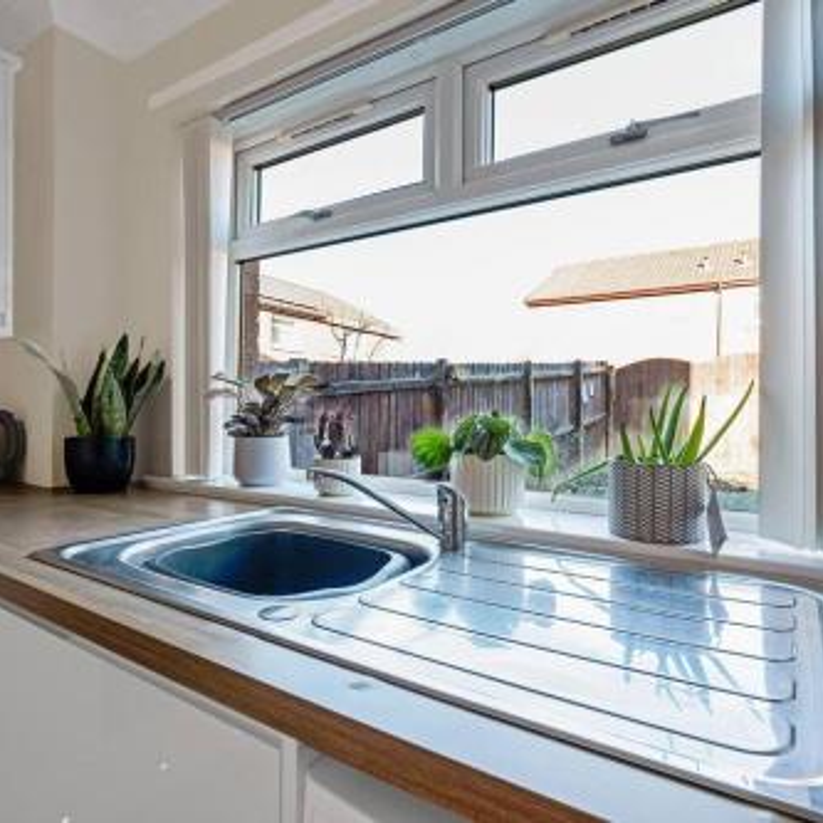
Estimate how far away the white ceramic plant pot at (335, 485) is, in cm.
149.3
